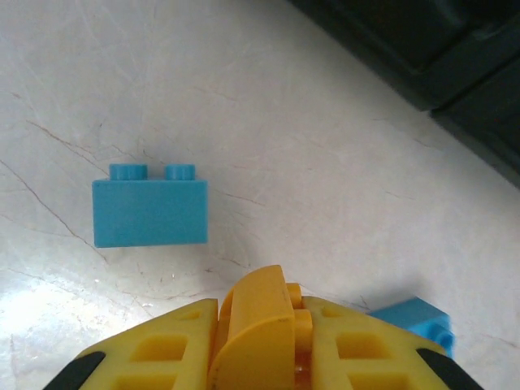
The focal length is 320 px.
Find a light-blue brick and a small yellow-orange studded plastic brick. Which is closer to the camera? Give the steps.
Light-blue brick: pixel (149, 213), depth ≈ 9.0 cm
Small yellow-orange studded plastic brick: pixel (259, 321), depth ≈ 6.4 cm
Comparison: 6.4 < 9.0
Closer: small yellow-orange studded plastic brick
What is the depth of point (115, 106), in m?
0.114
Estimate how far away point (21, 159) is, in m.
0.109
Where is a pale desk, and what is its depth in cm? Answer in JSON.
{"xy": [309, 162], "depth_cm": 13.4}
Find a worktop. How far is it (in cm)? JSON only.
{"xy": [326, 122], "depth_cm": 13.4}
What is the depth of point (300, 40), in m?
0.128
